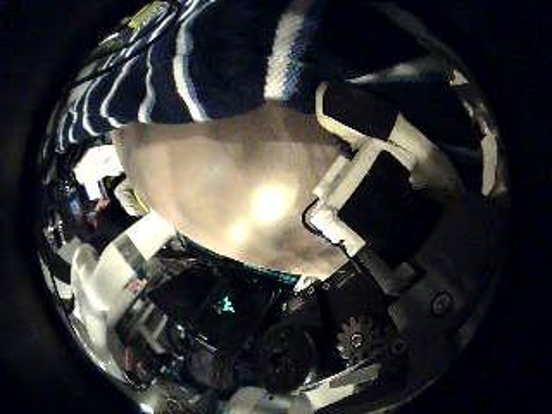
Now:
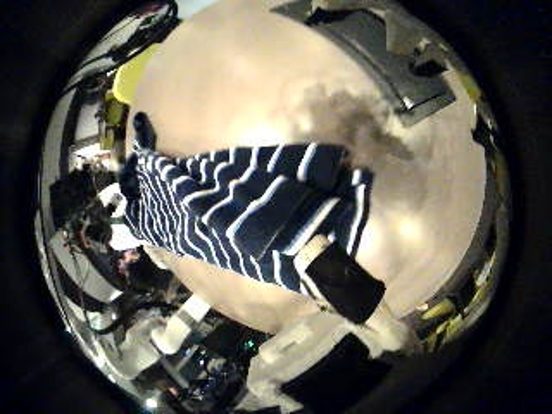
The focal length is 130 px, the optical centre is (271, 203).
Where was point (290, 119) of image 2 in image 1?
out of view
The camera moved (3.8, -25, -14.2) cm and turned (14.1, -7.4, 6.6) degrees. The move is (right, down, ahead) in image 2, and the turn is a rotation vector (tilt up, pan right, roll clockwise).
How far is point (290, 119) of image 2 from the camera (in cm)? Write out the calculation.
Same point in image 1: out of view, so can't triangulate
Depth ≈ 10.4 cm
